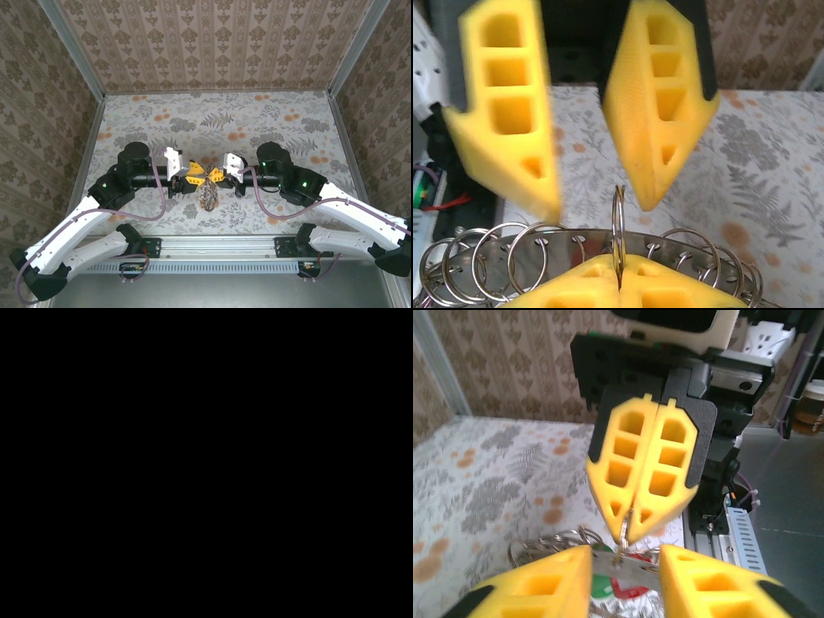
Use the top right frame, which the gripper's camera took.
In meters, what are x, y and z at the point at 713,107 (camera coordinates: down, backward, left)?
(-0.015, -0.104, -0.030)

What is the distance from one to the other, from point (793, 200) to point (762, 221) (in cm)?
7.8

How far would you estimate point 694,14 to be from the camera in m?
0.11

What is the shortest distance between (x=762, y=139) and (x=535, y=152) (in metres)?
0.62

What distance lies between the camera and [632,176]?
0.11m

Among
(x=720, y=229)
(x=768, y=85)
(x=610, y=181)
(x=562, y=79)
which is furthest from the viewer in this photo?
(x=768, y=85)

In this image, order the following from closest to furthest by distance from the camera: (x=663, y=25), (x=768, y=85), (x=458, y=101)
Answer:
1. (x=458, y=101)
2. (x=663, y=25)
3. (x=768, y=85)

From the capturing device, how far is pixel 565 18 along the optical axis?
0.419ft

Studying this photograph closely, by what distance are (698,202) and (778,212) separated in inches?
5.01

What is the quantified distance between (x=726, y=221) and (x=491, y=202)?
337 mm

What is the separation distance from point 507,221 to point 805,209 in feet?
1.48

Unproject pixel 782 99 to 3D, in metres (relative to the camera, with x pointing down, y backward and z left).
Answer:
(-0.123, -0.739, -0.370)

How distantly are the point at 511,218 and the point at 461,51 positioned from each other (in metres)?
0.39

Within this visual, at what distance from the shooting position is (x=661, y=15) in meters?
0.10

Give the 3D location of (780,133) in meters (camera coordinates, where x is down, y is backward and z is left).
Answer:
(-0.040, -0.650, -0.321)

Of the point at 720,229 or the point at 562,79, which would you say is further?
the point at 720,229

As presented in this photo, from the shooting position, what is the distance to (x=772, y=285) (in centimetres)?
42.4

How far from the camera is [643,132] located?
0.331ft

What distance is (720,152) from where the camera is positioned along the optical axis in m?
0.59

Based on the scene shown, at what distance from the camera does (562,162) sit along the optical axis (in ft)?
1.72

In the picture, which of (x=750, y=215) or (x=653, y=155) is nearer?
(x=653, y=155)

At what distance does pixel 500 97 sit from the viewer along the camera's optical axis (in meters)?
0.09

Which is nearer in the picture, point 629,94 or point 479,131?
point 479,131
